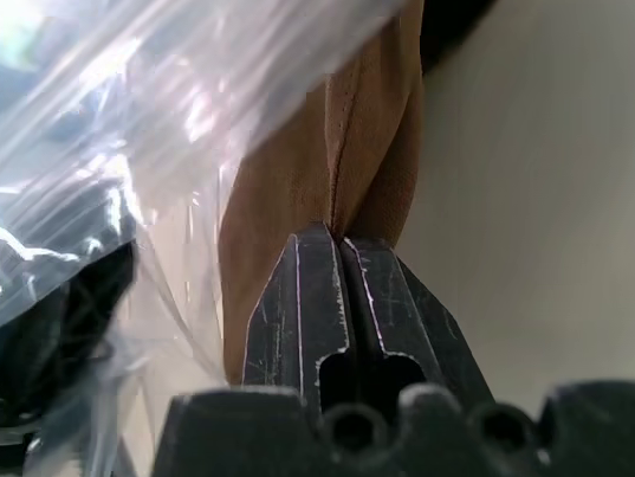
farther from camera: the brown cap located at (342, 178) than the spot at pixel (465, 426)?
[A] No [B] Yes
[B] Yes
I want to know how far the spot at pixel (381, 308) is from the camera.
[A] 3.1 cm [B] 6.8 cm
[B] 6.8 cm
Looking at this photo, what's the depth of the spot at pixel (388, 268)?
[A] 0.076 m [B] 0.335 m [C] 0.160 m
[A] 0.076 m
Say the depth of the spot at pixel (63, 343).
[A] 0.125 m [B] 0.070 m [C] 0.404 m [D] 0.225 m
[A] 0.125 m
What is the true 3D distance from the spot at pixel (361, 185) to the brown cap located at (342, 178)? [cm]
0.4 cm.
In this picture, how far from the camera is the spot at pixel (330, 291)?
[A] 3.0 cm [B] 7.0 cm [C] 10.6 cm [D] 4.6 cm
[B] 7.0 cm
